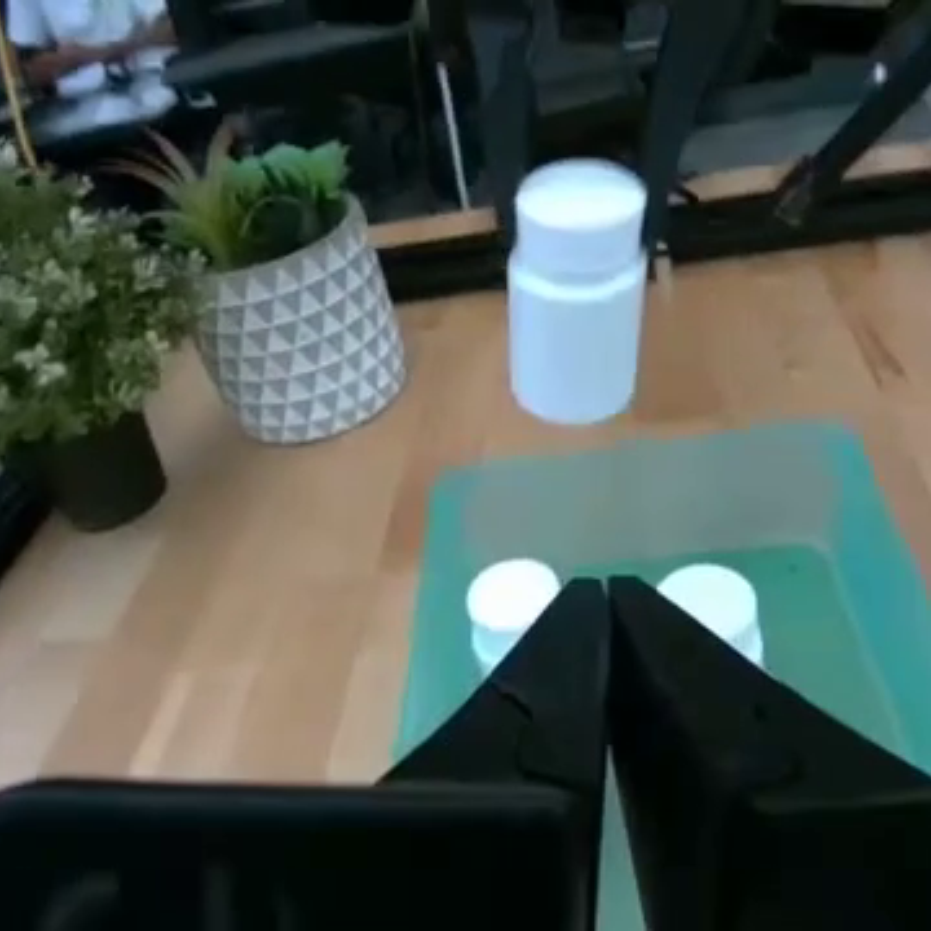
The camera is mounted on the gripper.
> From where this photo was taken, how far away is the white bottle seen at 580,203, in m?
About 0.230 m
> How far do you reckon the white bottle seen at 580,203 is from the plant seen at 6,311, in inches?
About 11.9 in
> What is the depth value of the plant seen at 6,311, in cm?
About 39.3 cm
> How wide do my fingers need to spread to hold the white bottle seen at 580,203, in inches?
About 1.6 in
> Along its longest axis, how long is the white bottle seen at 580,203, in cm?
About 7.7 cm
